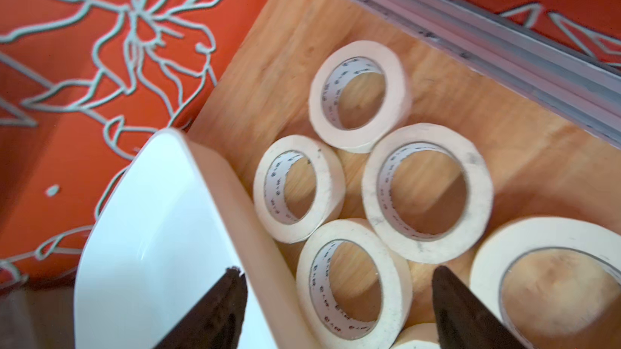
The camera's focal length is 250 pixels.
Query: The cream masking-tape roll at (x=355, y=341): nearer than 3.3 inches to the end effector's fingertips?
Result: no
